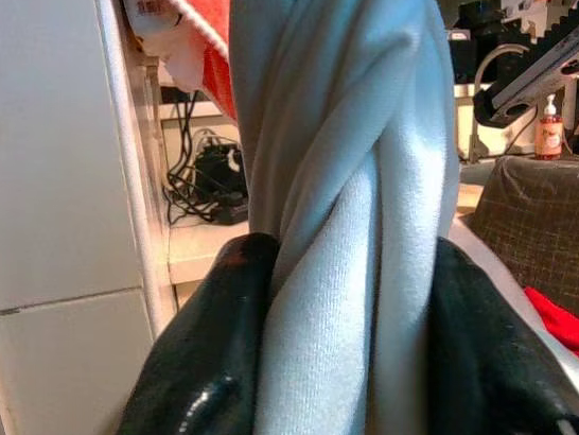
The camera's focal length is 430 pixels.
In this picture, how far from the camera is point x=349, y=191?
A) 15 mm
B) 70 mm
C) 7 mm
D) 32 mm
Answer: B) 70 mm
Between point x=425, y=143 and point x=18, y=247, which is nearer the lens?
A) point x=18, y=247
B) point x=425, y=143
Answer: B) point x=425, y=143
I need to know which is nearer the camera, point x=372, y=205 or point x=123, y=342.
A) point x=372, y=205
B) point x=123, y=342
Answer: A) point x=372, y=205
